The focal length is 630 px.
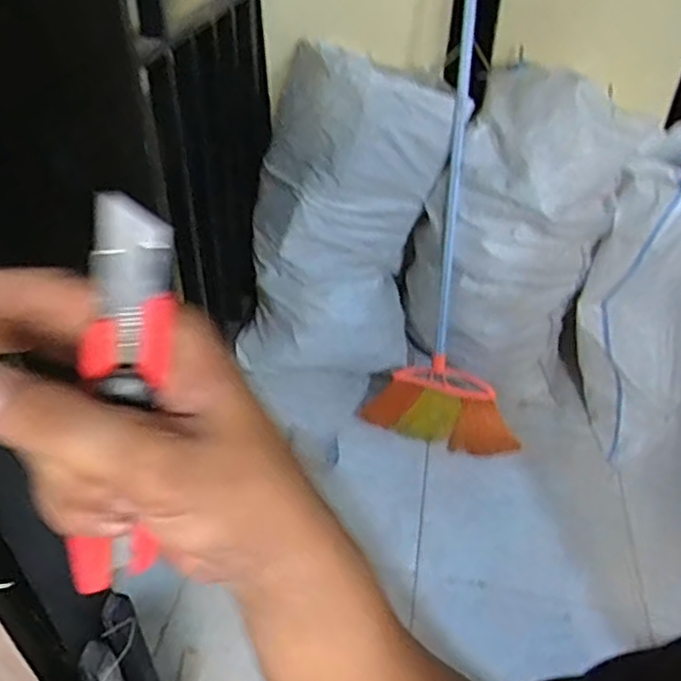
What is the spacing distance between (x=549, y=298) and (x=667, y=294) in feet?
0.733

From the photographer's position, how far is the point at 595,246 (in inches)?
49.28

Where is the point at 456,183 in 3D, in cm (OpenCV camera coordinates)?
(21.8, -29.5, 117.7)

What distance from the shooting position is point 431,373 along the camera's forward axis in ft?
4.411

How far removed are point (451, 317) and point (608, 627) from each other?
65.4cm

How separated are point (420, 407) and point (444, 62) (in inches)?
28.16

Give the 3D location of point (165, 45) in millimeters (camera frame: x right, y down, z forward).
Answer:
(-261, -439, 935)

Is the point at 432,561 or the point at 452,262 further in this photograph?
the point at 452,262

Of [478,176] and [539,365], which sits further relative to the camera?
[539,365]

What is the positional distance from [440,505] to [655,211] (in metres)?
0.697

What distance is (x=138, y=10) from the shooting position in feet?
2.925

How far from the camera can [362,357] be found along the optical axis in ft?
4.710

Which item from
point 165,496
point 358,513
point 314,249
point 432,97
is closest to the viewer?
point 165,496

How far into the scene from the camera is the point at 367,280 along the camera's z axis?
4.589 feet

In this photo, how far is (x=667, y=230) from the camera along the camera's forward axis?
45.79 inches

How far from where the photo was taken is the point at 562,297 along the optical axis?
1333 mm

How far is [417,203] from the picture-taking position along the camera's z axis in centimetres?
128.4

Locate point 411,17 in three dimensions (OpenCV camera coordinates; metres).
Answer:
(0.145, -0.661, 1.281)

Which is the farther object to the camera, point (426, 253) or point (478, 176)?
point (426, 253)

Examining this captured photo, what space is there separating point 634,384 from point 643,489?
22.8 cm

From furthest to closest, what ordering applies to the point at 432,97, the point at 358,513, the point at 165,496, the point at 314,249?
the point at 314,249
the point at 358,513
the point at 432,97
the point at 165,496

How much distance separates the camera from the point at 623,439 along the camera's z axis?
4.522ft

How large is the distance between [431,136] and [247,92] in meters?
0.458
